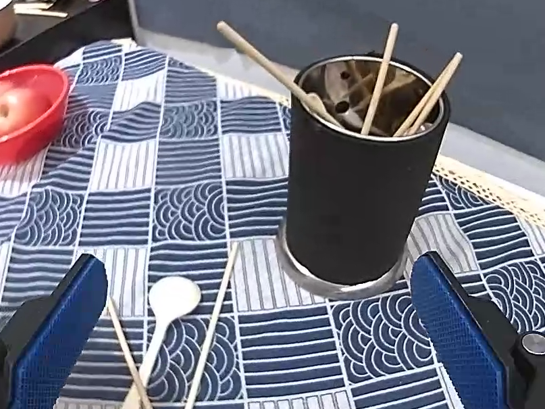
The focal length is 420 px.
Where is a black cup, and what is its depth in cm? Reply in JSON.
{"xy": [357, 188], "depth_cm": 25.0}
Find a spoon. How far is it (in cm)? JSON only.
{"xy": [173, 298], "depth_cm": 31.7}
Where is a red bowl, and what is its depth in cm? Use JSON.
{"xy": [35, 136], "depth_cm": 43.5}
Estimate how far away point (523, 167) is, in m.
0.429
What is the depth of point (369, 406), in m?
0.248
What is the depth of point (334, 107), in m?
0.306
